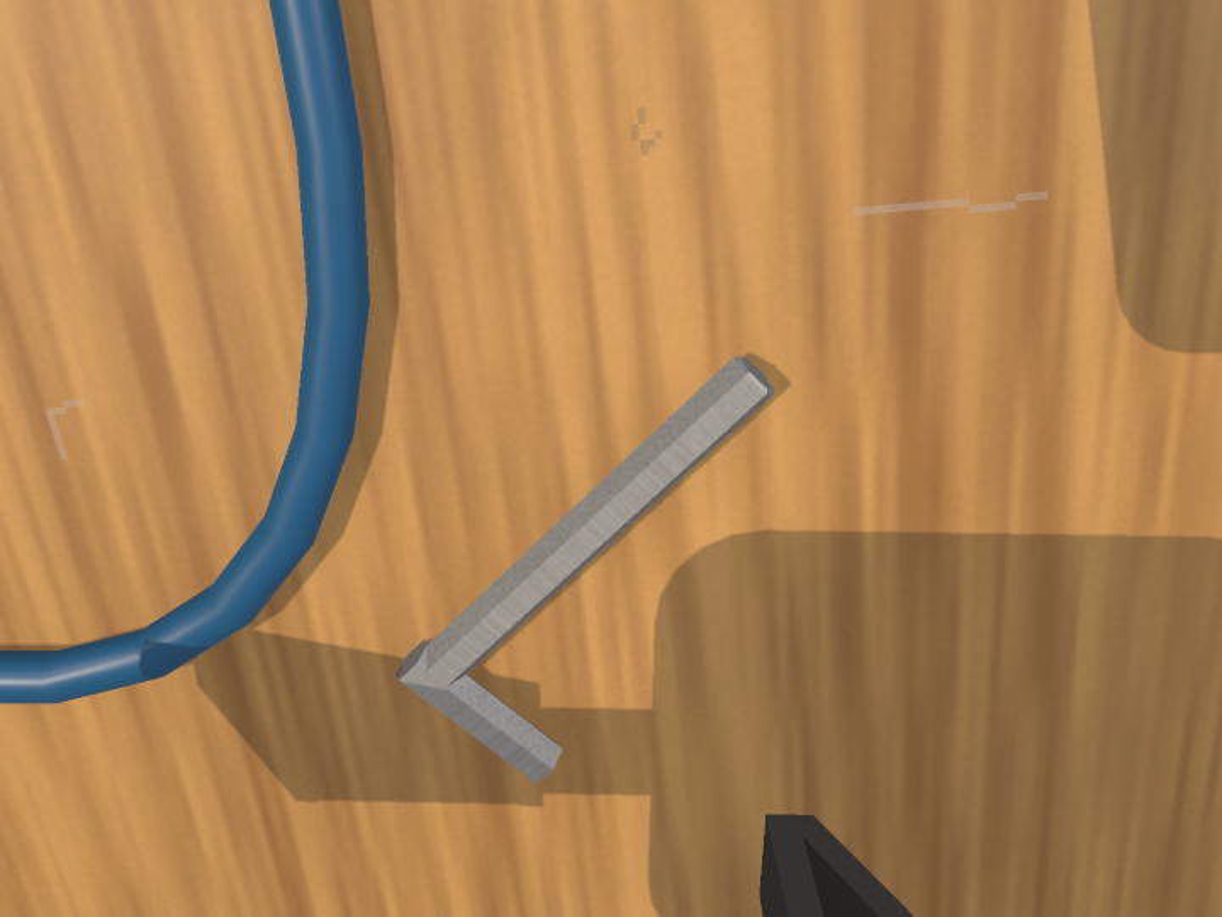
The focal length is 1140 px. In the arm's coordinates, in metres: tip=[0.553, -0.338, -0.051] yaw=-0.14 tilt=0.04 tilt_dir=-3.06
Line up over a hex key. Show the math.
Hex key: pixel (567, 557)
Where the gripper would land: (366, 594)
Error right in the image ~ 0.023 m
Error up in the image ~ 0.007 m
Image right, in the arm's axes = (cos(yaw), sin(yaw)) = (cos(-0.14), sin(-0.14)) = (0.990, -0.140)
Image up, in the arm's axes = (-sin(yaw), cos(yaw)) = (0.140, 0.990)
Move = error right * image right + error up * image up = 0.023 * (0.990, -0.140) + 0.007 * (0.140, 0.990) = (0.024, 0.004) m
Target = tip + move = (0.553, -0.338) + (0.024, 0.004) = (0.577, -0.334) m
Distance to move = sqrt(0.024**2 + 0.004**2) = 0.024 m
Lined up to begin with (within 0.02 m)? 0.024 >= 0.02, so no
